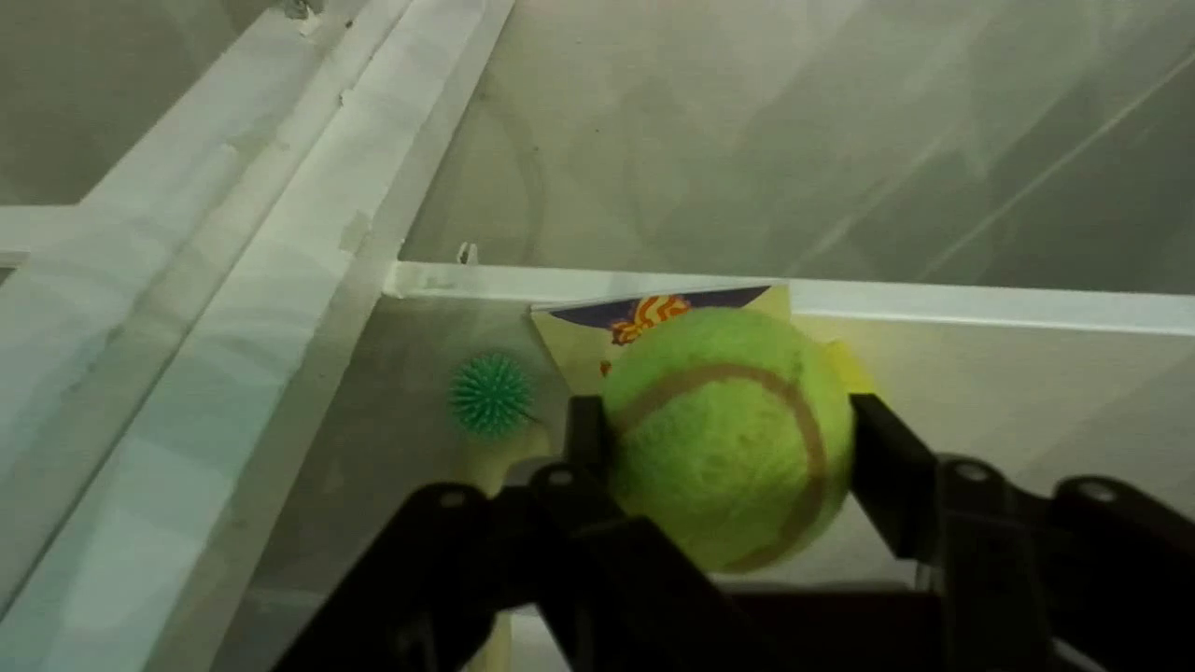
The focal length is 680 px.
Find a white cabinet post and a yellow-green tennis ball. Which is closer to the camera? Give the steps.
White cabinet post: pixel (308, 272), depth ≈ 25.7 cm
Yellow-green tennis ball: pixel (728, 439), depth ≈ 14.2 cm
Comparison: 14.2 < 25.7
Answer: yellow-green tennis ball
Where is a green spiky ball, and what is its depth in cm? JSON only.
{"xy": [492, 394], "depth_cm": 30.1}
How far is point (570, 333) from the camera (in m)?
0.285
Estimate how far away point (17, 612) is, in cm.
17.9
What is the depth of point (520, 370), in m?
0.308
